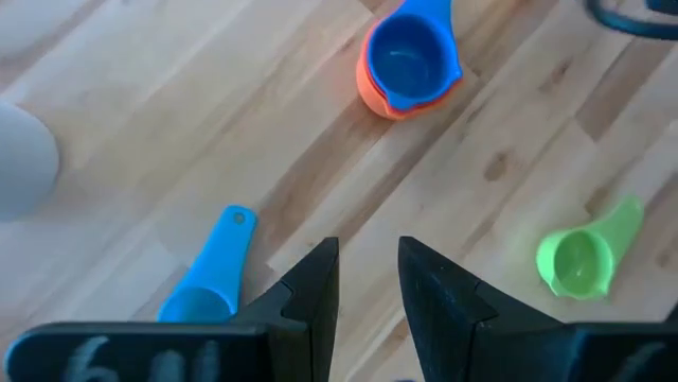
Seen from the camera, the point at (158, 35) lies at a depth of 312mm.
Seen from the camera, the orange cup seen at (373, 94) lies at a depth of 292mm.
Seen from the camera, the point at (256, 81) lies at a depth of 322mm.
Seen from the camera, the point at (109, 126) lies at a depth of 304mm.
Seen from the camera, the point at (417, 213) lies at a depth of 338mm.
